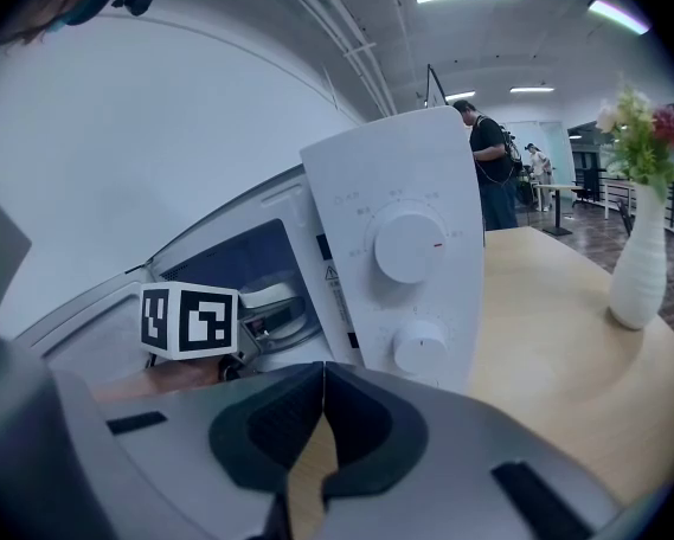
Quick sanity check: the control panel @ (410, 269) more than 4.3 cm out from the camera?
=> yes
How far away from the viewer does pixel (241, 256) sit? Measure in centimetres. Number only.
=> 45.0
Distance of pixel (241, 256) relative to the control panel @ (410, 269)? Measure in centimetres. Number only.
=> 46.9
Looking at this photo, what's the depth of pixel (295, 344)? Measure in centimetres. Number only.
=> 25.6
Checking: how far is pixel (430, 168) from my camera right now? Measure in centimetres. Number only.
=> 8.4
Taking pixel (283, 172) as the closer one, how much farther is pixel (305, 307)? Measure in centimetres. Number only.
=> 13.2
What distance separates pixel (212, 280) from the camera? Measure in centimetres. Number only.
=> 36.3
